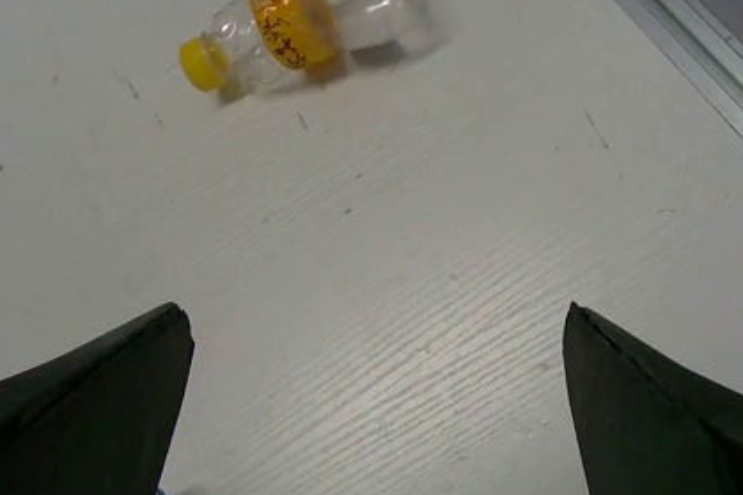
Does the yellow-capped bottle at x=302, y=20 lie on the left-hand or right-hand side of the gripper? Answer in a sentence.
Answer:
The answer is left.
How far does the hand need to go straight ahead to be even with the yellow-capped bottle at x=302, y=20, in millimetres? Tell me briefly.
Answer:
Approx. 256 mm.
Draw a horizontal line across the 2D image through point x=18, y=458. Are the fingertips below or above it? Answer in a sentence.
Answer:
In the 2D image, the fingertips are above point x=18, y=458.
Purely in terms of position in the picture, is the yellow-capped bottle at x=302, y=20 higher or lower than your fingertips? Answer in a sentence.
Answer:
The yellow-capped bottle at x=302, y=20 is higher in the picture.
